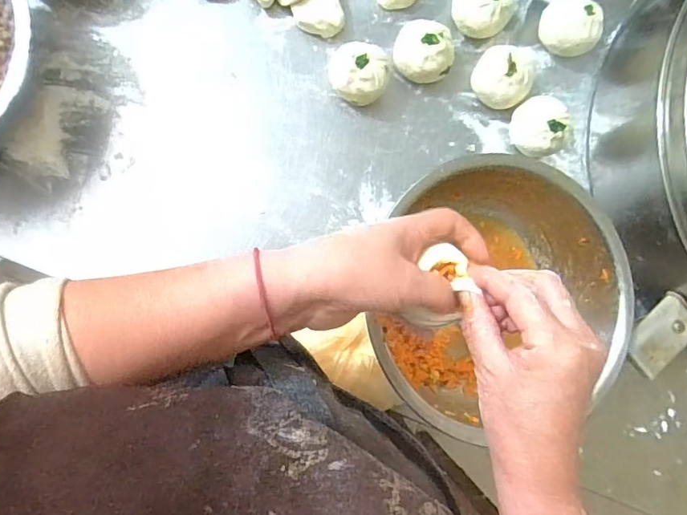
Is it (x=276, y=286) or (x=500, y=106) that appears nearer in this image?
(x=276, y=286)

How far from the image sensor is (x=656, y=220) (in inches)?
18.29

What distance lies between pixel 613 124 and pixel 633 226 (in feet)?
0.367

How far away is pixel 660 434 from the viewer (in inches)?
21.10

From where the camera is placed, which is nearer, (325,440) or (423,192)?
(325,440)

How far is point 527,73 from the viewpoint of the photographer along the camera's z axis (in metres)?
0.480

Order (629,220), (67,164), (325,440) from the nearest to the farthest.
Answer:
(325,440) < (67,164) < (629,220)

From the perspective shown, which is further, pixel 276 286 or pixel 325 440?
pixel 276 286

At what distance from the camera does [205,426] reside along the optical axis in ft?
0.620

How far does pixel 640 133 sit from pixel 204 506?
49.9 centimetres

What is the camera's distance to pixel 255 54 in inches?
19.06

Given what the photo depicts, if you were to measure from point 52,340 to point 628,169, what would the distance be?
517mm

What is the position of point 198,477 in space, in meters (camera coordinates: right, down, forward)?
(-0.052, 0.079, 0.166)

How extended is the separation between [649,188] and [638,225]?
0.152 feet

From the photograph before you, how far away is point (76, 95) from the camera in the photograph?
440 mm

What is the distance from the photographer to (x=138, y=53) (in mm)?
458

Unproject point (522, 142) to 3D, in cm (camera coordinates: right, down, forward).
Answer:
(18.6, -12.1, 50.0)

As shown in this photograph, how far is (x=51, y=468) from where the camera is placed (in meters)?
0.150

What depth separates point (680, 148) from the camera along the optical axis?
17.04 inches

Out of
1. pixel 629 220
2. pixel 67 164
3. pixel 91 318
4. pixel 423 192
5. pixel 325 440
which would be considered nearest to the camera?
pixel 325 440

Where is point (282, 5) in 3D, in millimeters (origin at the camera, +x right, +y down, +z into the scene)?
(-63, -258, 476)

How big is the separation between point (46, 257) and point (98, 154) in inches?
4.38

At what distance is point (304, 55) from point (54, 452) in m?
0.435
